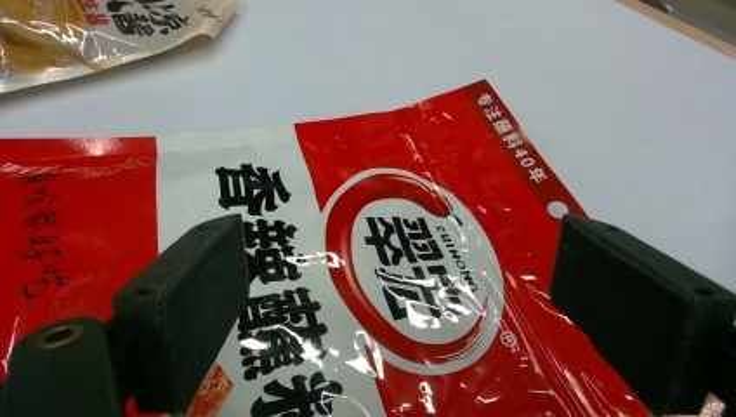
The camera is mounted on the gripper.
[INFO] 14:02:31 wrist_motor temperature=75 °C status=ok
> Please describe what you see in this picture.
A glossy red and white packet with Chinese writing lies on a white surface between two dark gripper fingers, with part of another packet at the top left.
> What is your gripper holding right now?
Nothing, its jaws are open
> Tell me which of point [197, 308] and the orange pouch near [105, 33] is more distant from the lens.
My answer is the orange pouch near [105, 33].
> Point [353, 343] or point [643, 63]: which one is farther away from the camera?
It would be point [643, 63].
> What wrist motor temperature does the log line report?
75 °C
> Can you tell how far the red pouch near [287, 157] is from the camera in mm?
Depth: 162 mm.
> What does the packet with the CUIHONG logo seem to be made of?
Shiny plastic film
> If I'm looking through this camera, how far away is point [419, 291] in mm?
Approximately 135 mm.
